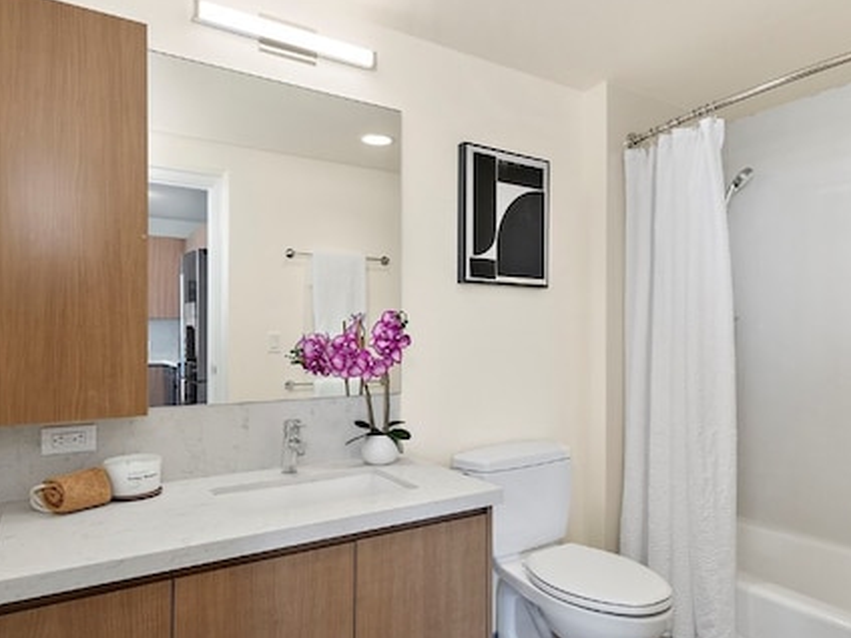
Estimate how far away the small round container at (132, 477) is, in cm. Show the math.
Endpoints: (102, 466), (162, 466)
Physical size ≈ 15.6 cm
Size in pixels = 162 - 102 = 60 px
Focal length ≈ 570 px
Depth = focal length · physical size / size in pixels = 570 · 15.6 / 60 = 148.2 cm
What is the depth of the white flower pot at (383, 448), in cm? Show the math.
Endpoints: (360, 450), (400, 450)
Physical size ≈ 13.5 cm
Size in pixels = 400 - 360 = 40 px
Depth = focal length · physical size / size in pixels = 570 · 13.5 / 40 = 192.4 cm
